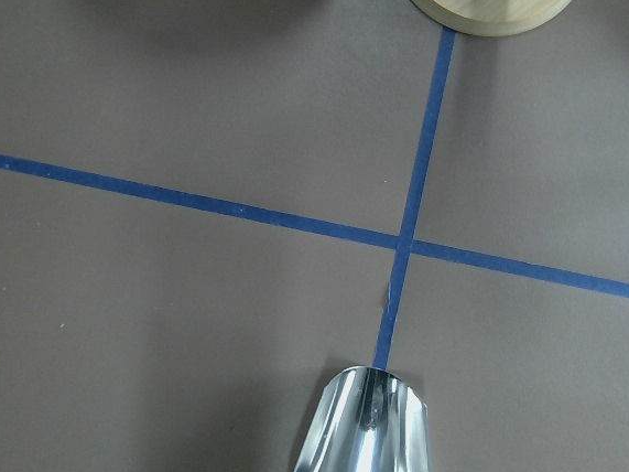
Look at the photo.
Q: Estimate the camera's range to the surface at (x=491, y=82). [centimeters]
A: I'd estimate 36.5 cm.
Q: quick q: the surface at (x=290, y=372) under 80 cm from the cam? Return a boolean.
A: True
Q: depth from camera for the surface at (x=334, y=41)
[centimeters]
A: The camera is 36.7 cm from the surface at (x=334, y=41).
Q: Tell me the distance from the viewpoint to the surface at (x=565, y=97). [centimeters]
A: About 36.4 cm from the camera.
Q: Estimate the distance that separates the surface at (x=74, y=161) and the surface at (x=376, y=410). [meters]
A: It's about 0.273 m.
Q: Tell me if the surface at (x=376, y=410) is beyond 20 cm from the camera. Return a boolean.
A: True
